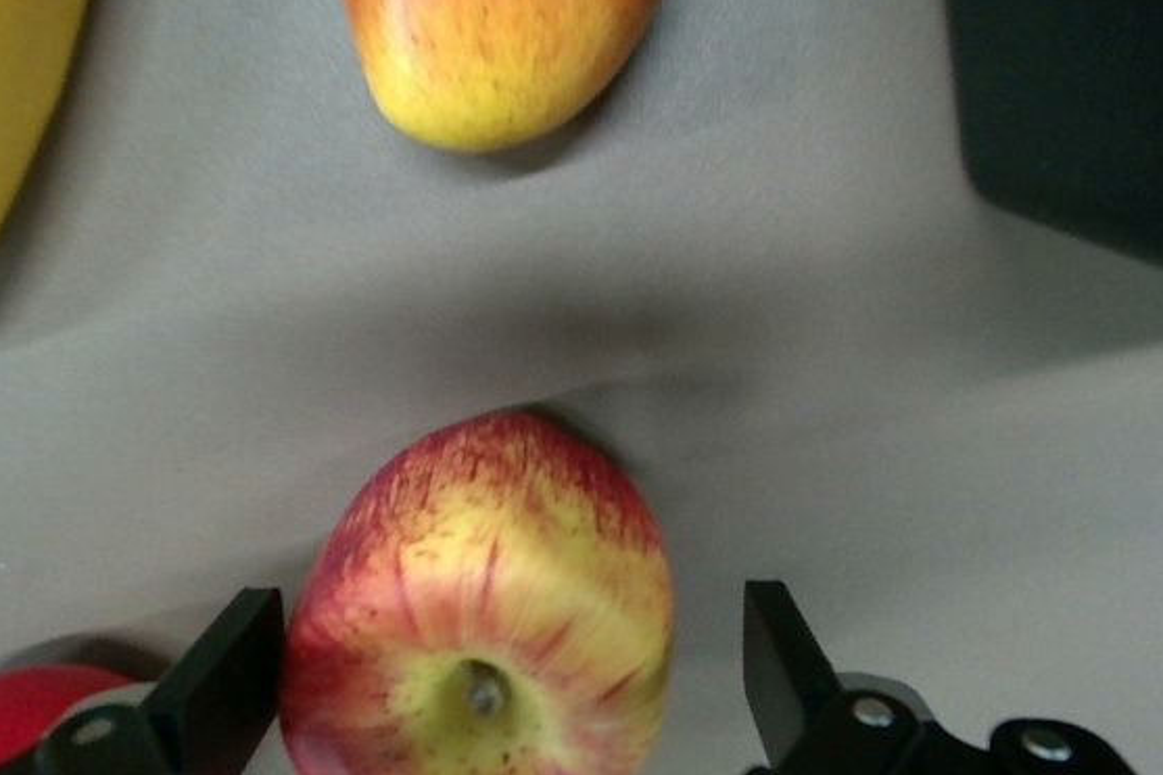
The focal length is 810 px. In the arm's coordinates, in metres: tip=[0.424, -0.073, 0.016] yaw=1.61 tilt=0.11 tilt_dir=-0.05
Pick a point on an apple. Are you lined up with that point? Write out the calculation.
Apple: at (481, 644)
Spot straight below the gripper: (517, 605)
Offset right in the image ≈ -0.003 m
Offset up in the image ≈ 0.014 m (measured parallel to the ground, though from here the point appears below the landing spot)
Image right, in the arm's axes = (cos(yaw), sin(yaw)) = (cos(1.61), sin(1.61)) = (-0.039, 0.999)
Image up, in the arm's axes = (-sin(yaw), cos(yaw)) = (-0.999, -0.039)
Move = offset right · image right + offset up · image up = -0.003 · (-0.039, 0.999) + 0.014 · (-0.999, -0.039) = (-0.014, -0.004) m
New position = tip + move = (0.424, -0.073) + (-0.014, -0.004) = (0.410, -0.077) m
Length of the move = √((-0.014)² + (-0.004)²) = 0.015 m
Lined up (within 0.02 m)? 0.015 < 0.02, so yes
